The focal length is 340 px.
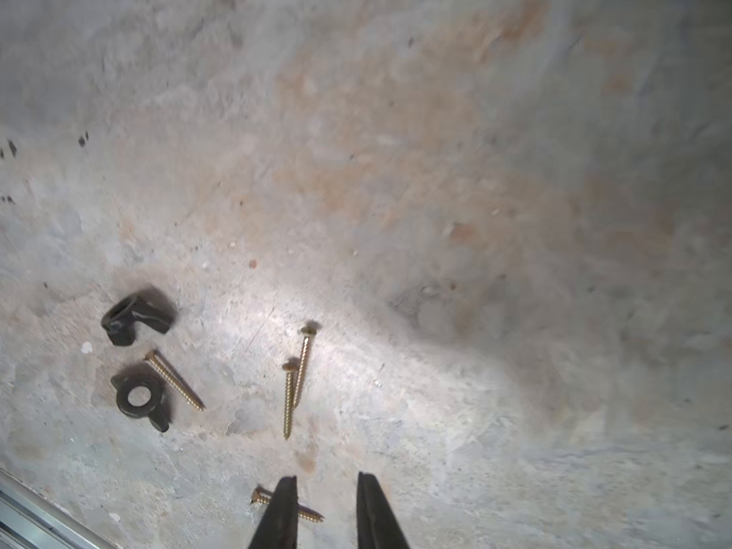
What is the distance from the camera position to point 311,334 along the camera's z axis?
14.6 centimetres

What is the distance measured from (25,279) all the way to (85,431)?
0.303 ft

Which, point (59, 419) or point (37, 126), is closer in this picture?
point (37, 126)

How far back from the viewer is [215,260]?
0.498ft

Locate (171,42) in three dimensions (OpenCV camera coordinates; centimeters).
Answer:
(-8.2, -9.0, 13.9)

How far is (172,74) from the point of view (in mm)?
141

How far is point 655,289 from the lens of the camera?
0.127m

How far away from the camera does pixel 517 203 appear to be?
12.9 centimetres

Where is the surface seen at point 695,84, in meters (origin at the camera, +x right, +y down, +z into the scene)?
(0.096, -0.052, 0.117)

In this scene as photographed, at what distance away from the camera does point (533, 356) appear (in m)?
0.137

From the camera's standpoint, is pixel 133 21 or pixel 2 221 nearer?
pixel 133 21

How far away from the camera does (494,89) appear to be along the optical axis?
0.125m

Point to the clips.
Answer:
[138, 397]

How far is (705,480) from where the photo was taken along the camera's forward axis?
135mm

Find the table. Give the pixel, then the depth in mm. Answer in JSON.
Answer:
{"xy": [540, 239], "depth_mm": 130}

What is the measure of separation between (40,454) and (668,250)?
0.348 metres

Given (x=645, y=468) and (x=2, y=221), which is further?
(x=2, y=221)

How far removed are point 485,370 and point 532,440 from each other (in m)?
0.034

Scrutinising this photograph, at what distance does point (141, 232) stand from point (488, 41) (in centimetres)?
16.2
